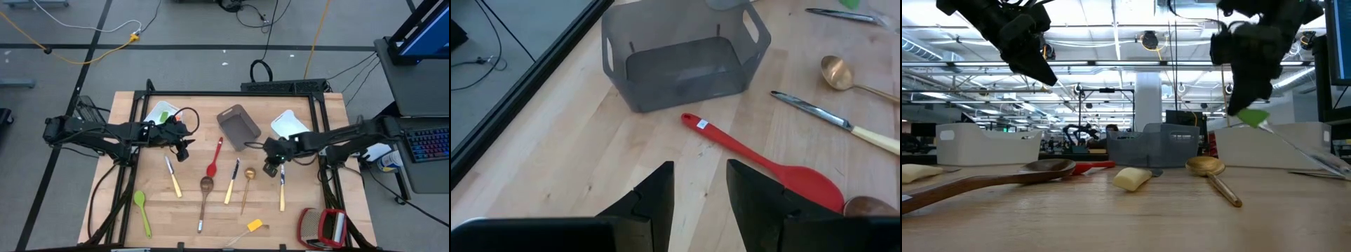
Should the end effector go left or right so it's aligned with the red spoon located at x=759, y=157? Hmm, right.
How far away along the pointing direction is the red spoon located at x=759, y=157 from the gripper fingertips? 136 mm along the approach axis.
